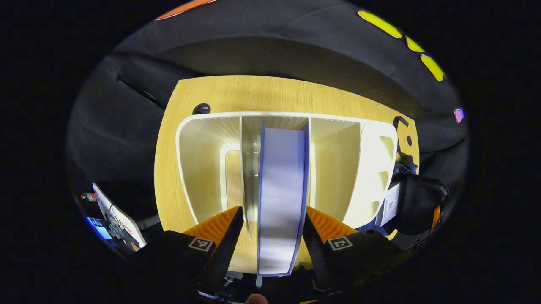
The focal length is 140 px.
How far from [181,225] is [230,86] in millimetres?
506

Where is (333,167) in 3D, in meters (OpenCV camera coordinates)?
(0.128, 0.032, 0.251)

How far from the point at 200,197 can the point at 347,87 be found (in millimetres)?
524

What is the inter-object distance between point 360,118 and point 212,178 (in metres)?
0.481

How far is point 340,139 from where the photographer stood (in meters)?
0.214

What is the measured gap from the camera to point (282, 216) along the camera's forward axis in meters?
0.093

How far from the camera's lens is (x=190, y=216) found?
293 mm

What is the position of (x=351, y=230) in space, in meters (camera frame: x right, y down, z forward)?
(0.065, 0.070, 0.076)

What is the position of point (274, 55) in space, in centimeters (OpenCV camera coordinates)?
(1.2, -28.0, 24.8)

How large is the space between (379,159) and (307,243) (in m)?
0.191

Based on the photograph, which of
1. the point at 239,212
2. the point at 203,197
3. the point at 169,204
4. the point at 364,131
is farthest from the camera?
the point at 169,204

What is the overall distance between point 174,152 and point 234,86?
276 millimetres

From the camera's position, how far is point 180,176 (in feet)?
0.476

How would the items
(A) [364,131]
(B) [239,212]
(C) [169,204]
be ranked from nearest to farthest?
(B) [239,212] → (A) [364,131] → (C) [169,204]

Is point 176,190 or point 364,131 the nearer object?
point 364,131

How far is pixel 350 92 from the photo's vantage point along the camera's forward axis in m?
0.370

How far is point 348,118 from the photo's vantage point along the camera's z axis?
0.499 feet

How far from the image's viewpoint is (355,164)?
0.176 metres

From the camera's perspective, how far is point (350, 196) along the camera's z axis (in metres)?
0.182

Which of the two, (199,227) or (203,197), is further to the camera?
(203,197)

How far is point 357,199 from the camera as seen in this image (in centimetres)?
18.3

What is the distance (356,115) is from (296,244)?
0.448 m

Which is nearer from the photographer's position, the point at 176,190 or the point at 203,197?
the point at 203,197
